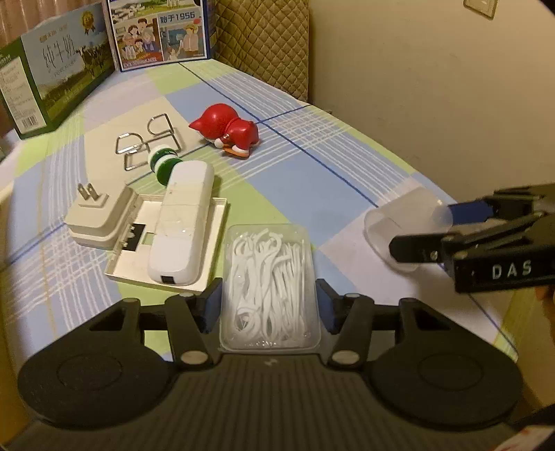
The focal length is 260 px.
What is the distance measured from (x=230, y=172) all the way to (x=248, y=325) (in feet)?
0.534

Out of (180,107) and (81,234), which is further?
(180,107)

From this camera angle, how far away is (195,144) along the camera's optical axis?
284mm

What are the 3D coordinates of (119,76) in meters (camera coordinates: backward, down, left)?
(-0.455, -0.331, 0.351)

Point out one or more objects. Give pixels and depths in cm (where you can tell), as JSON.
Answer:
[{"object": "clear floss-pick box", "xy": [271, 284]}, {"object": "wire clips", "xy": [146, 142]}, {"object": "red toy", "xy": [227, 134], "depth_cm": 25.3}, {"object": "open white case", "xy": [134, 261], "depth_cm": 19.0}, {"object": "bench", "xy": [312, 167], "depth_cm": 26.1}]

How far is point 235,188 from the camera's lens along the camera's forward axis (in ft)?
0.789

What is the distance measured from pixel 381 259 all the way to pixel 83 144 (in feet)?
1.310

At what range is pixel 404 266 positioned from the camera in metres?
0.184

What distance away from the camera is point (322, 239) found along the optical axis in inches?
8.12

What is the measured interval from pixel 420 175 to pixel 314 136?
134 mm

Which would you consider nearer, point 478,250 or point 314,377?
point 314,377

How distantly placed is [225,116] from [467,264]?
9.86 inches

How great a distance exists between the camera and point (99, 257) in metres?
0.190

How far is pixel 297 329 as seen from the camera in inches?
5.13

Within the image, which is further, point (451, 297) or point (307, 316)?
point (451, 297)

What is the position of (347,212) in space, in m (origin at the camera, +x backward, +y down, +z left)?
(-0.224, -0.007, -0.068)

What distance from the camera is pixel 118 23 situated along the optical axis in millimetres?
366

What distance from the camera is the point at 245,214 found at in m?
0.222
